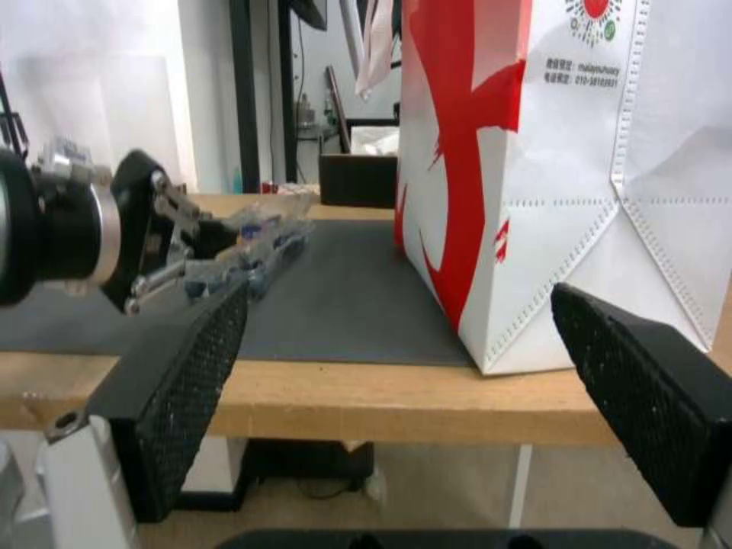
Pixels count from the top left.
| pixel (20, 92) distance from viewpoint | 0.85m |
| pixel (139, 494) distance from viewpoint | 0.07m |
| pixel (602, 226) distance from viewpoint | 0.26m |
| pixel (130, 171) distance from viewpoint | 0.28m |
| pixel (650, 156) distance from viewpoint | 0.25m |
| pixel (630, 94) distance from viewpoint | 0.24m |
